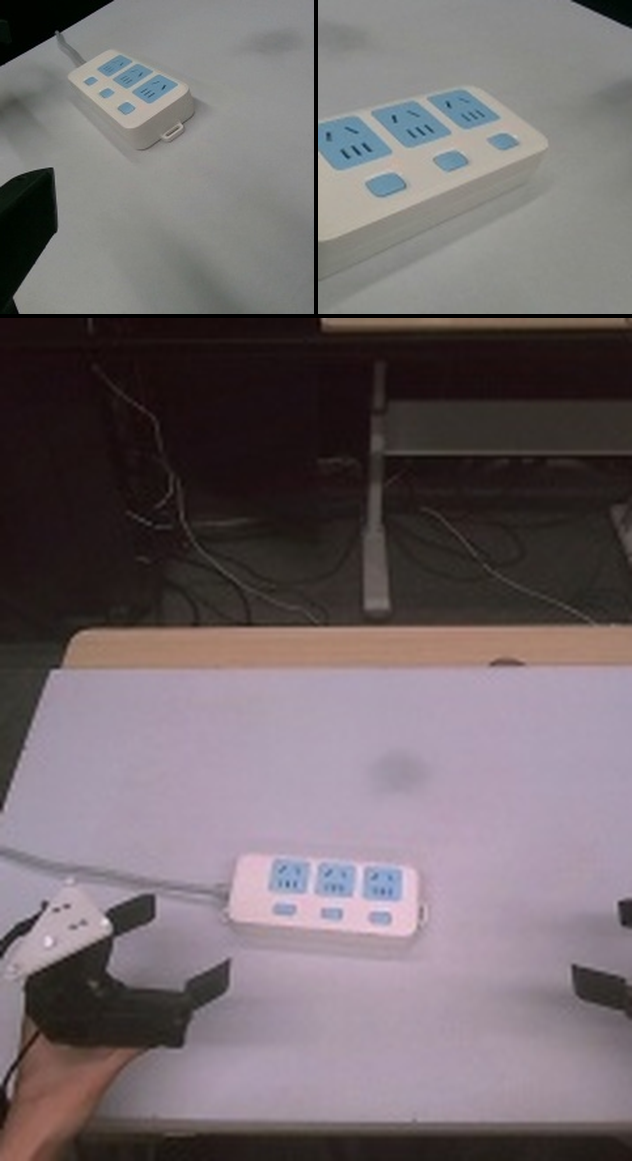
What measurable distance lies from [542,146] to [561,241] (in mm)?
53

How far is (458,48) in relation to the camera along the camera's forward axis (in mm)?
406

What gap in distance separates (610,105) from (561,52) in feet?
0.308

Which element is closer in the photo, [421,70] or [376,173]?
[376,173]

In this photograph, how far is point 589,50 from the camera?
1.646ft

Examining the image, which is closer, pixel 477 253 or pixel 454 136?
pixel 477 253

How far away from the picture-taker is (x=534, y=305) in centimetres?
21.0

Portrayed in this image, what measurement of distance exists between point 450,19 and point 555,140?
196 mm

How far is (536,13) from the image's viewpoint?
551 mm

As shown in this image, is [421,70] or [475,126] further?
[421,70]

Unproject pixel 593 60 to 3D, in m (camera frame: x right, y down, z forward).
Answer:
(0.115, -0.097, 0.483)

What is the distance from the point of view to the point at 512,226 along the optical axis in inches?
9.65

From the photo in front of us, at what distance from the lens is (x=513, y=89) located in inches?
14.78

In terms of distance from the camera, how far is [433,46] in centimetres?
39.6

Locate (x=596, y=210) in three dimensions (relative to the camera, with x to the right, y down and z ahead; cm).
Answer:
(6.9, 3.2, 28.3)

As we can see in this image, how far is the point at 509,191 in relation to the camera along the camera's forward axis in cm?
26.8

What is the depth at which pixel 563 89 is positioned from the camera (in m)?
0.404

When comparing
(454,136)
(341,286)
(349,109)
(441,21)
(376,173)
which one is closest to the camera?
(341,286)

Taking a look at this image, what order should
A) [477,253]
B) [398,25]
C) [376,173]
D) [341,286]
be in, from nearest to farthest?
[341,286] → [376,173] → [477,253] → [398,25]

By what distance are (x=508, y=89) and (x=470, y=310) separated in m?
0.217

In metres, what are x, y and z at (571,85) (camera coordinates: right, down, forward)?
(0.081, -0.063, 0.417)

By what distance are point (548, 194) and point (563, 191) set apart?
1.2cm

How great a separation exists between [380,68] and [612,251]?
201 millimetres
